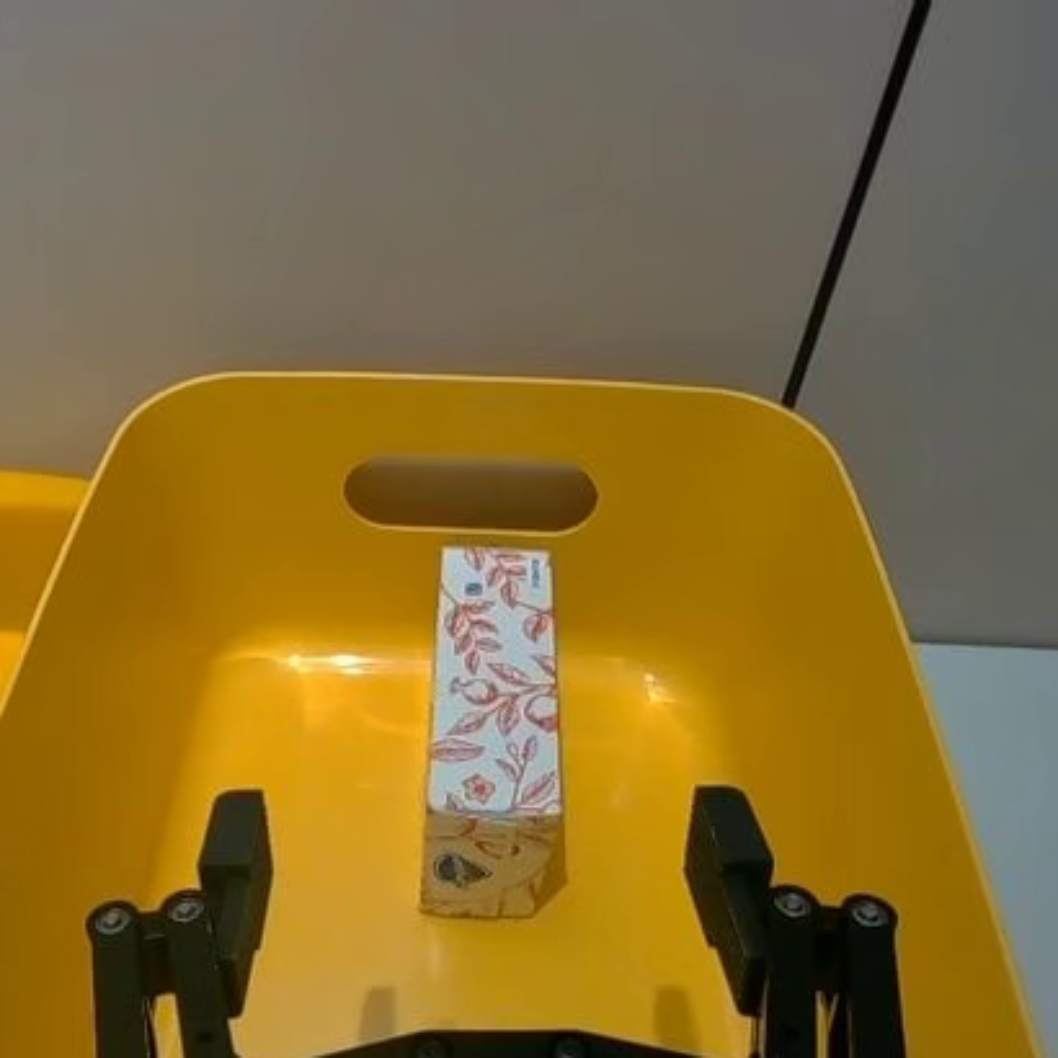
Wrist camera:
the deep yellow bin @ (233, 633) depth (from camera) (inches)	14.5
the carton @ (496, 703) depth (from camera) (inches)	11.3
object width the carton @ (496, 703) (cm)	3.5
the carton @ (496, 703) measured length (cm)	11.3
